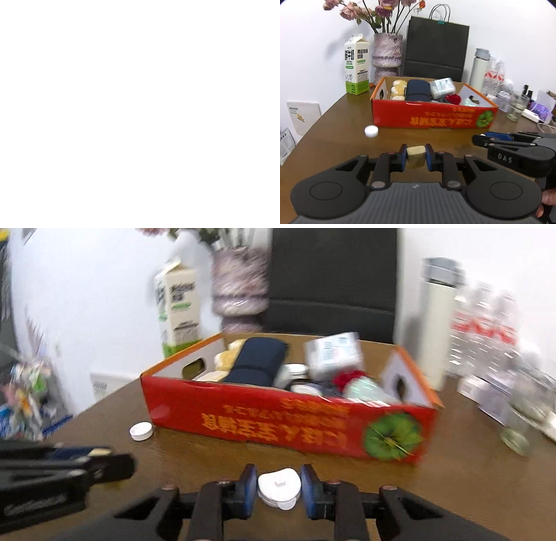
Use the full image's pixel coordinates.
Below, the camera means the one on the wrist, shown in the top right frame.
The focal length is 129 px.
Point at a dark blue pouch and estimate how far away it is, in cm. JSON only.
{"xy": [418, 90], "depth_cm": 34.6}
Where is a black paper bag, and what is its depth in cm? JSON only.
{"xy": [435, 51], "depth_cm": 47.2}
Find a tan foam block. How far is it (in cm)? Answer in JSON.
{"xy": [415, 155], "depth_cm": 12.5}
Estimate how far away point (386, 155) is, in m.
0.10
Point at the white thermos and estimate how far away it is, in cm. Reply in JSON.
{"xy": [479, 68], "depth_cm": 46.7}
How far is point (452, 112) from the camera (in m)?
0.29
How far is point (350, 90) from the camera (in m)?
0.45
